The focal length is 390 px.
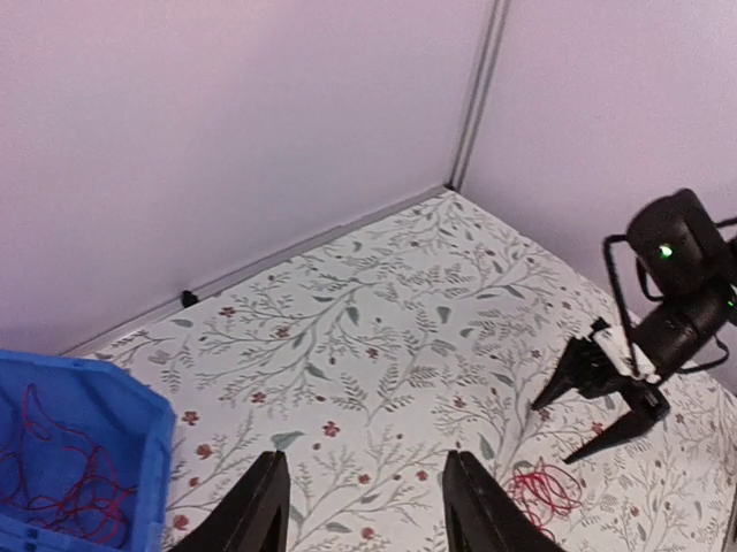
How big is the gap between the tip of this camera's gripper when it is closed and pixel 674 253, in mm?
266

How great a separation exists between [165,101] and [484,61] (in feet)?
1.805

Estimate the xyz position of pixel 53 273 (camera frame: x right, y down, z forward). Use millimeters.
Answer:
(-334, 2, 330)

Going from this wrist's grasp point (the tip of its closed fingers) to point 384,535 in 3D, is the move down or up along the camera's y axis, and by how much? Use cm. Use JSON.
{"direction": "down", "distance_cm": 18.1}

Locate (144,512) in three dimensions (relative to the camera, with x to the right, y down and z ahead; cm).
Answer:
(-16.8, 18.4, 22.7)

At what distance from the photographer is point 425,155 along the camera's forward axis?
693 mm

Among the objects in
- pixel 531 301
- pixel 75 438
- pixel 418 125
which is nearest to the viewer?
pixel 75 438

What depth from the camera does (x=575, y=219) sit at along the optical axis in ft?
2.078

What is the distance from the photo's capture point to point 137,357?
15.25 inches

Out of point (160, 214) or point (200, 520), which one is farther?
point (160, 214)

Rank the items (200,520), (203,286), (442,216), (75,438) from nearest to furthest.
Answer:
1. (200,520)
2. (75,438)
3. (203,286)
4. (442,216)

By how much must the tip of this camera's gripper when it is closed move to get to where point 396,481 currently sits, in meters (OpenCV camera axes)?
(0.030, 0.146, 0.239)

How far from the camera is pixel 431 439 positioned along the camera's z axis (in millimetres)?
368

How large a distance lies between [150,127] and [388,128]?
1.182ft

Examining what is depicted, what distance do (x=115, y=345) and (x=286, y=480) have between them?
1.319 feet

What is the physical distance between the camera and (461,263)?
1.914 ft

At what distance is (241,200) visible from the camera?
18.46 inches

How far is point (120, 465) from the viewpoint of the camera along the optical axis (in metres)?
0.293

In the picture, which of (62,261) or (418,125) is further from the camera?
(418,125)

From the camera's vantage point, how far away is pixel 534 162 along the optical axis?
65.3 centimetres

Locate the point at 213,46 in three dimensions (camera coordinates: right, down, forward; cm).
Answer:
(-15.0, -22.3, 32.7)

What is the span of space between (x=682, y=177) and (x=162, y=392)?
75.9 centimetres

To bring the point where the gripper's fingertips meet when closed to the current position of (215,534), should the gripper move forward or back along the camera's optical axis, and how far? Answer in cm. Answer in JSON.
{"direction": "back", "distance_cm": 3.8}

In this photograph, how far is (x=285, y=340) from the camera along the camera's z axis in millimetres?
439

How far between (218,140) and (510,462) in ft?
1.528

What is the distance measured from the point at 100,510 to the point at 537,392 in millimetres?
483

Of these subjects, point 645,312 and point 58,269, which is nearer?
point 58,269
